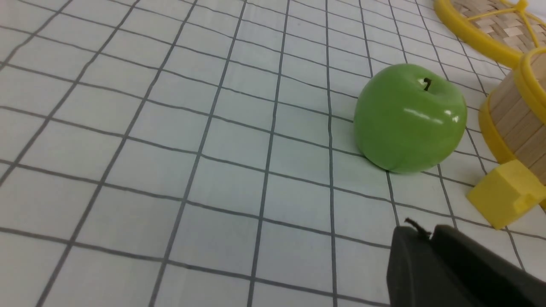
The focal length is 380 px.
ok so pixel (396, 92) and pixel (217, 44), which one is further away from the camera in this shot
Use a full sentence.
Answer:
Comparing pixel (217, 44) and pixel (396, 92), the more distant object is pixel (217, 44).
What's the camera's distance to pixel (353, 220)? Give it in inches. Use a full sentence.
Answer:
The camera sees pixel (353, 220) at a depth of 10.1 in.
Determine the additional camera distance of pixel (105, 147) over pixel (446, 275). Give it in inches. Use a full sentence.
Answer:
Relative to pixel (446, 275), pixel (105, 147) is further back by 5.9 in.
